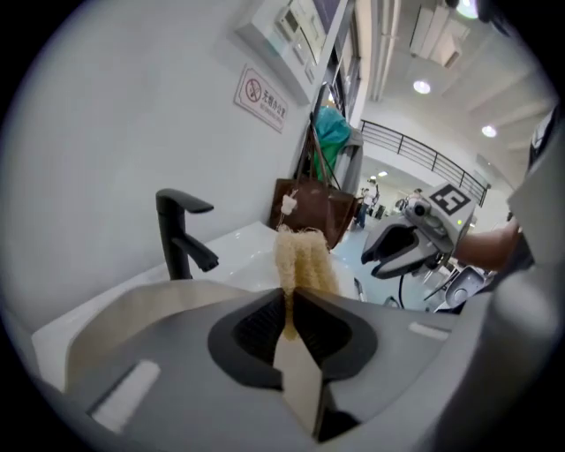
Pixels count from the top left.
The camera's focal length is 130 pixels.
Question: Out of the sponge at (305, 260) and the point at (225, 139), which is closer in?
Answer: the sponge at (305, 260)

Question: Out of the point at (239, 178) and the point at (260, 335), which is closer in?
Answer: the point at (260, 335)

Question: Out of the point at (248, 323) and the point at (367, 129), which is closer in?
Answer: the point at (248, 323)

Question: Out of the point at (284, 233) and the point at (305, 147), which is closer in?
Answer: the point at (284, 233)

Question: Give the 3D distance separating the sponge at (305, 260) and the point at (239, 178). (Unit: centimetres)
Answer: 36.0 centimeters

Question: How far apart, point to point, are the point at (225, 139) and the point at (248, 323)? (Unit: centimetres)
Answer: 36.6 centimeters

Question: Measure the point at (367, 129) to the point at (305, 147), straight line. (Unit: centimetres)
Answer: 527.0 centimeters

